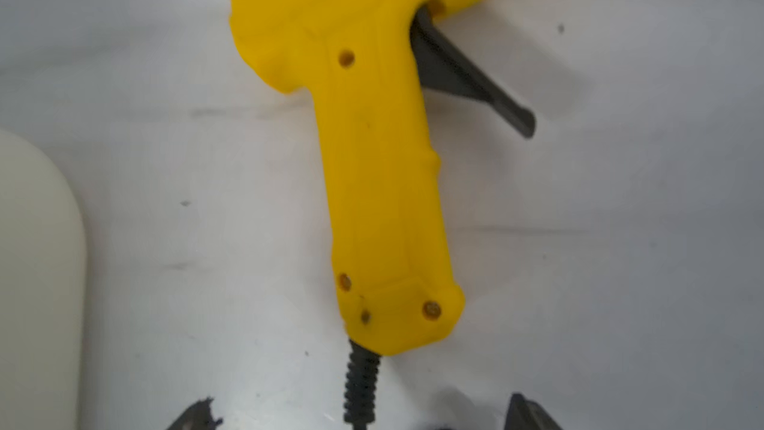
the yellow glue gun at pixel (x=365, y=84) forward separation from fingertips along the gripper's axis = 0.04 m.
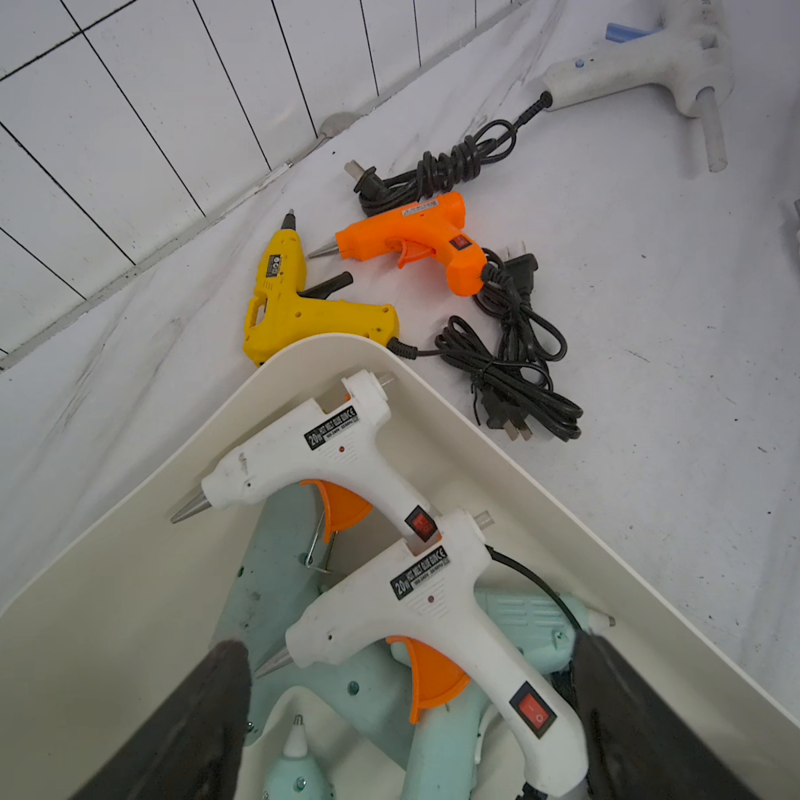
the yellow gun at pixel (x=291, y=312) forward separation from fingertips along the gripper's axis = 0.24 m.
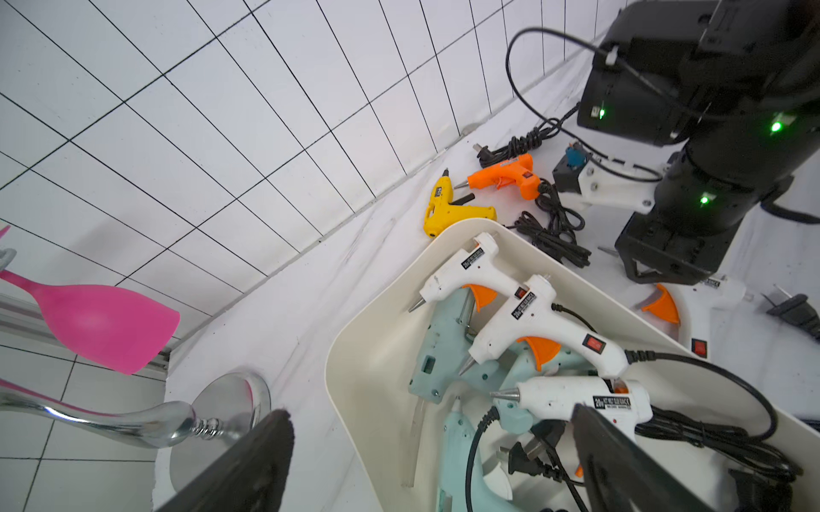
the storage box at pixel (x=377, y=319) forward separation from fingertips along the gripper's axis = 0.21 m.
